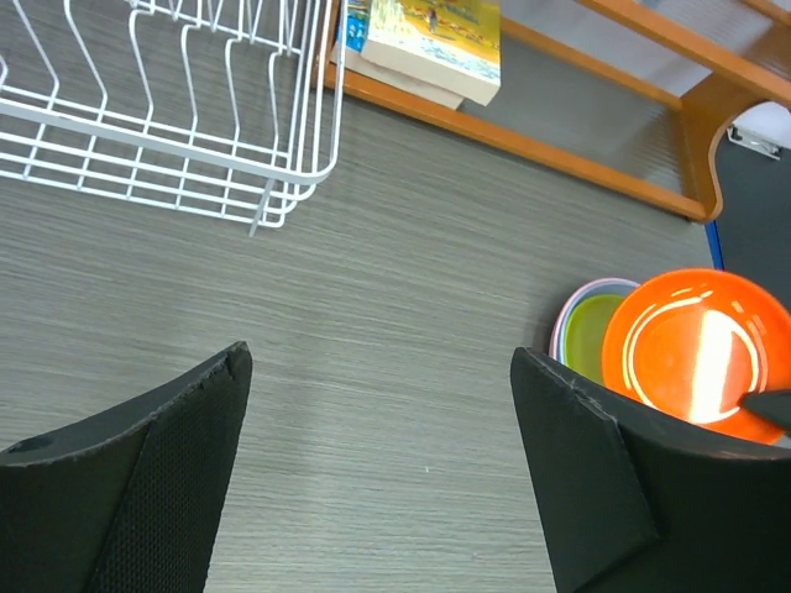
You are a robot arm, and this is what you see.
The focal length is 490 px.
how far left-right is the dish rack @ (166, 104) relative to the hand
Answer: I need to move sideways to line up with the dish rack, and the move is 17.4 cm to the left.
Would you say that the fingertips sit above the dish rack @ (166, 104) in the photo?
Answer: No.
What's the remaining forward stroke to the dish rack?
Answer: Moving straight along its axis, the tool tip reaches the level of the dish rack after 27.7 cm.
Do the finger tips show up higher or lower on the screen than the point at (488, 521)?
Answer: The finger tips are higher in the photo.
